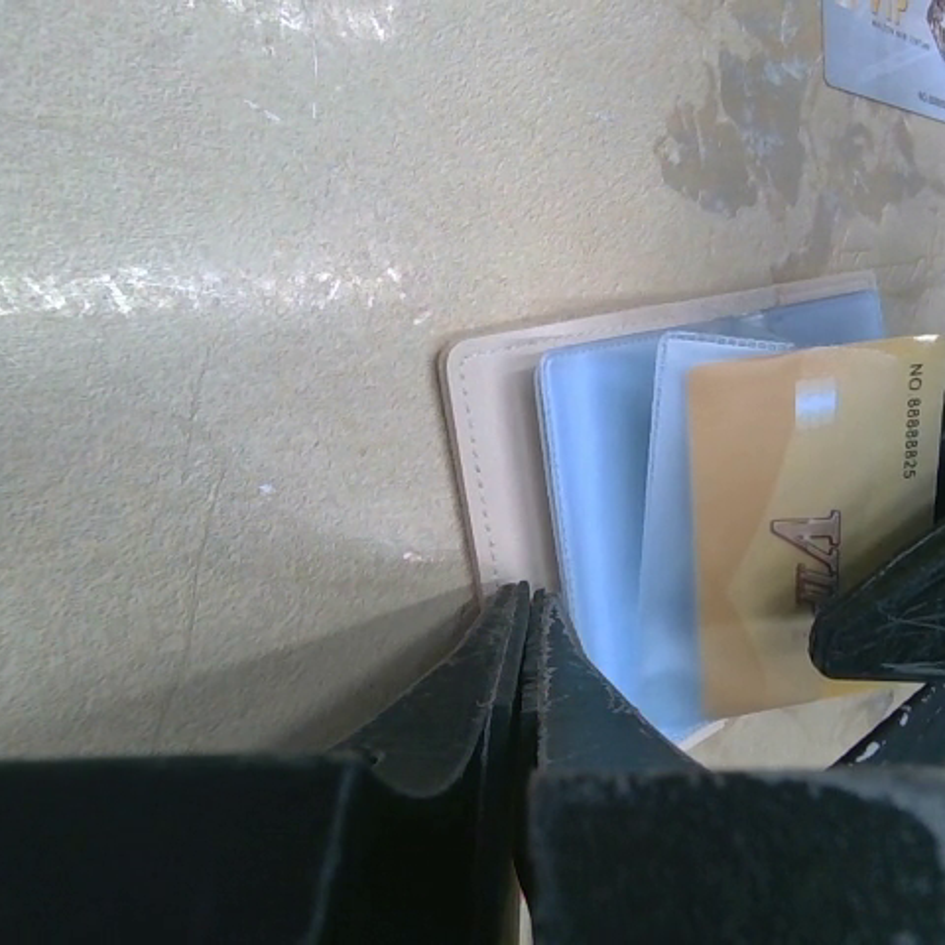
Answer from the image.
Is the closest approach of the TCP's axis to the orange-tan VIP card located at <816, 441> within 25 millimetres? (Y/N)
N
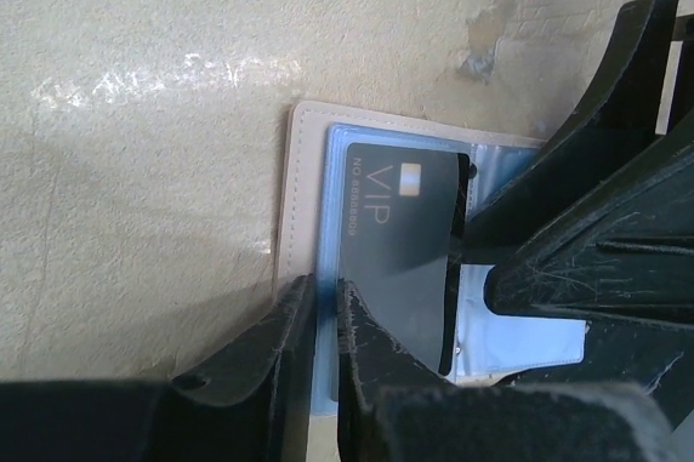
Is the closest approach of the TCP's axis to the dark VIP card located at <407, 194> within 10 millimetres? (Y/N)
N
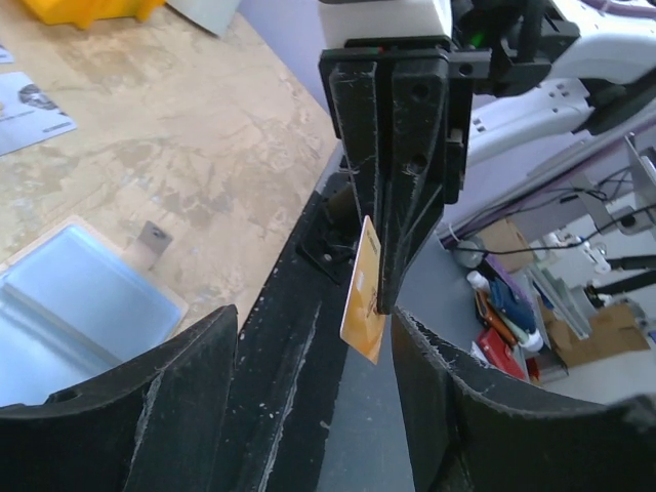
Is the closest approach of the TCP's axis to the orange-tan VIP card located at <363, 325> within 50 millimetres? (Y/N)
Y
